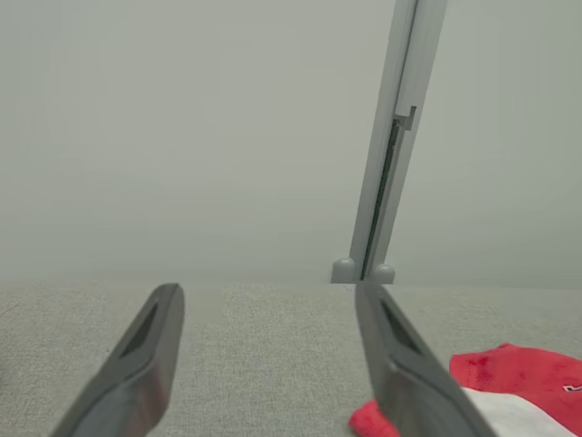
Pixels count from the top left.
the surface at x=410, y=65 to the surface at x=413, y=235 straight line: 27 centimetres.
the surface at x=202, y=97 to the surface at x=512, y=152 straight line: 49 centimetres.
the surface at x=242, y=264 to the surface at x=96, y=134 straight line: 31 centimetres.
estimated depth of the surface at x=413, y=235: 76 centimetres.
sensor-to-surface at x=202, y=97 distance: 64 centimetres.
